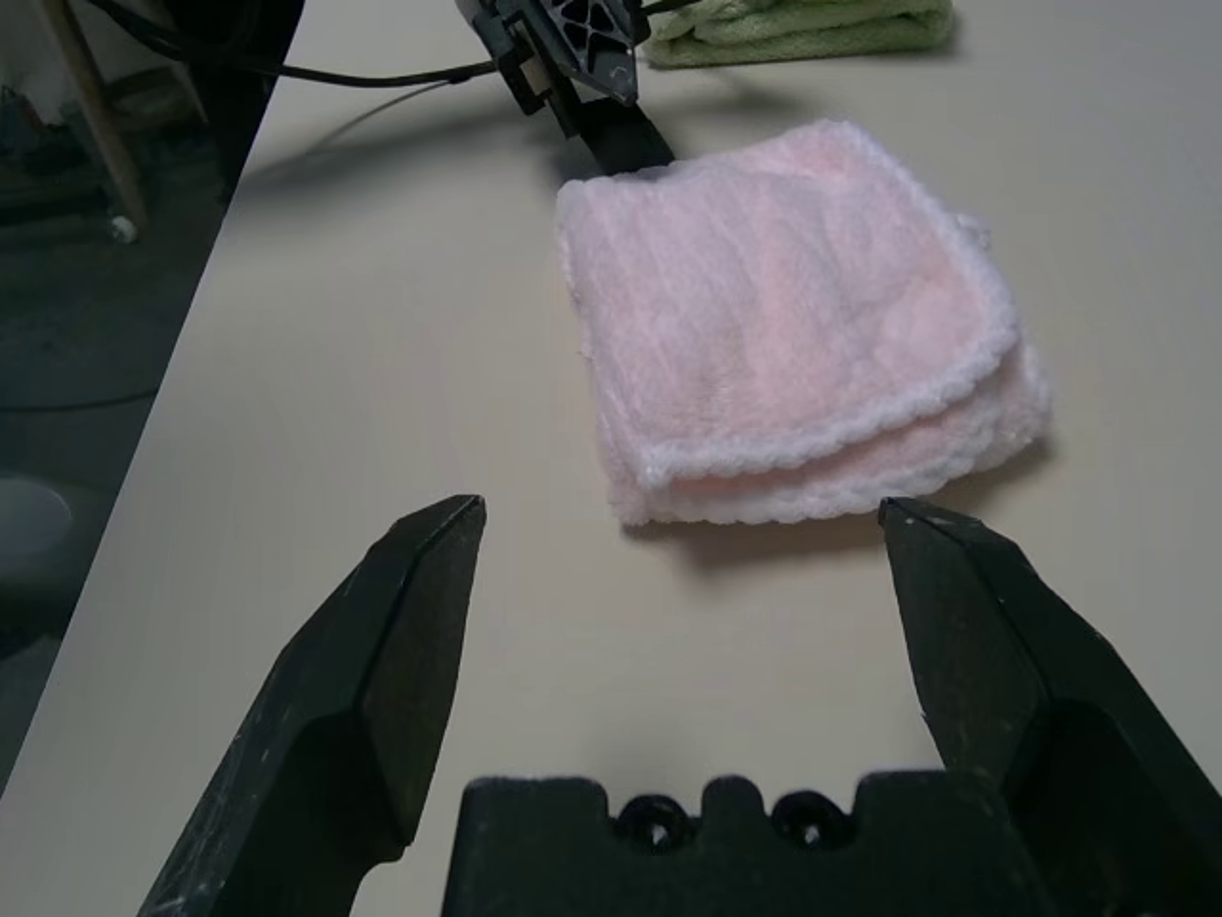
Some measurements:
Operator: In camera depth, does carrying the green towel at (711, 33) to the pink towel at (808, 352) take it farther from the lens or closer to the lens?
A: closer
B: farther
Robot: A
Operator: To get the green towel at (711, 33) onto the pink towel at (808, 352), is the required image direction down or up?
A: up
B: down
Robot: B
Operator: is the pink towel at (808, 352) too wide for a gripper opening of 20 centimeters?
A: No
B: Yes
Robot: A
